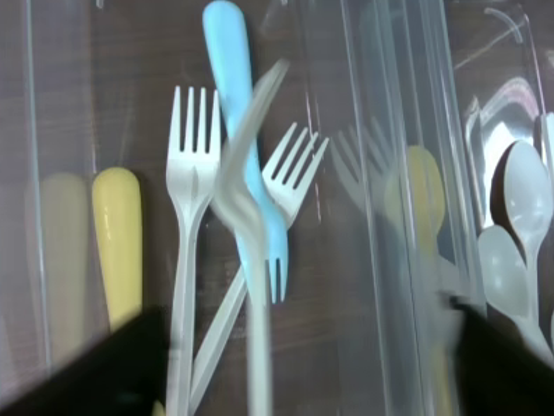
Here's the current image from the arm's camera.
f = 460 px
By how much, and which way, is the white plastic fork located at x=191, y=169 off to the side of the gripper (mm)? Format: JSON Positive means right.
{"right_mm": -63}
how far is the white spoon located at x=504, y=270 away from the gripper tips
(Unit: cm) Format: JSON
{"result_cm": 20.1}
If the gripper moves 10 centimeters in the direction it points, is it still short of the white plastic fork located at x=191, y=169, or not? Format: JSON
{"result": true}
